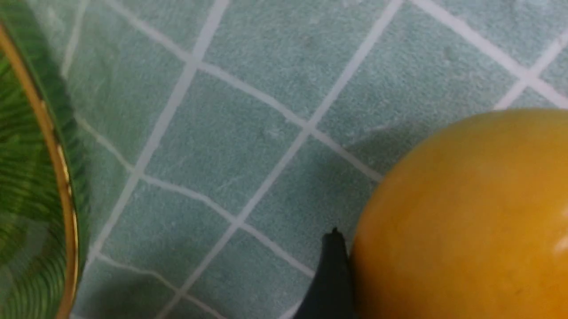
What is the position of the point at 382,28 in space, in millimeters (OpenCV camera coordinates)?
(24, -36, 106)

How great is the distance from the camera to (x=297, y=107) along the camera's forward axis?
12.0 centimetres

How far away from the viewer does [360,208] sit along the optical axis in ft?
0.434

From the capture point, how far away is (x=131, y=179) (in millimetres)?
143

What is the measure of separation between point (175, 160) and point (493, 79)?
100mm

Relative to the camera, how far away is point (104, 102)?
131 mm

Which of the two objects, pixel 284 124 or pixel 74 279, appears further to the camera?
pixel 74 279

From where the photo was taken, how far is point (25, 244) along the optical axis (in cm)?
15.5

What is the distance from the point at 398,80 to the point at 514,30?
30 mm

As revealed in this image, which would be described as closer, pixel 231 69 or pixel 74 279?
pixel 231 69

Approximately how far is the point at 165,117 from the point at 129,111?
0.012 metres

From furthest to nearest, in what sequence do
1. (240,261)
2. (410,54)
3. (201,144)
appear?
(240,261), (201,144), (410,54)

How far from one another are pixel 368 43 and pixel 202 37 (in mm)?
47

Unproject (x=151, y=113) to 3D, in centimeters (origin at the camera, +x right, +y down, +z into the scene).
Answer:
(-4.5, -1.7, 13.0)

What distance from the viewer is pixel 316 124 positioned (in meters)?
0.122

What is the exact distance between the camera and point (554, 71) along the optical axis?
10.4 centimetres

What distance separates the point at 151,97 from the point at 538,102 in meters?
0.111

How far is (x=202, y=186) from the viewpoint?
140mm

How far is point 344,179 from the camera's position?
5.06 inches

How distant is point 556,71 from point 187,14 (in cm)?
9.9

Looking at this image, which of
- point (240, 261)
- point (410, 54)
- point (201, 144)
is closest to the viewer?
point (410, 54)

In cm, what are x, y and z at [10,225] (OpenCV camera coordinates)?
(-10.7, 2.2, 15.4)
